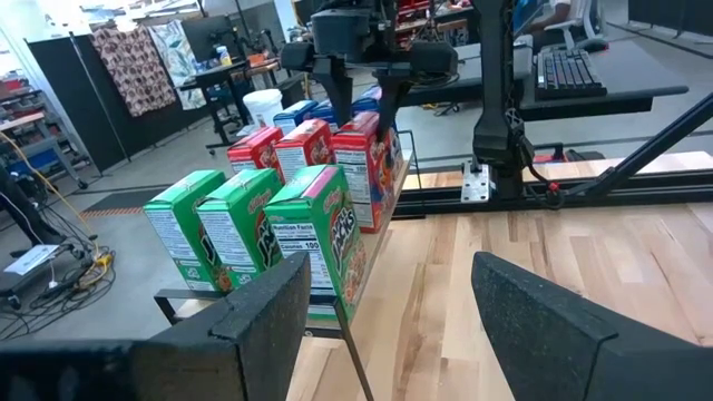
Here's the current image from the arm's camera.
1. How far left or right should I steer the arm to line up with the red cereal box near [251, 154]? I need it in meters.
0.141 m to the left
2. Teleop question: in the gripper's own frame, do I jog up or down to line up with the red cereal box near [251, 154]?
down
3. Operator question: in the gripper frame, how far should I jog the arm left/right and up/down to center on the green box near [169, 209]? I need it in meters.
0.183 m to the left, then 0.061 m down
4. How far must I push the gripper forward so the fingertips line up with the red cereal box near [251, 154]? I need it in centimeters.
33.0 cm
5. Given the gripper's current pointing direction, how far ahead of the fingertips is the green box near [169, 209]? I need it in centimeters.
20.6 cm
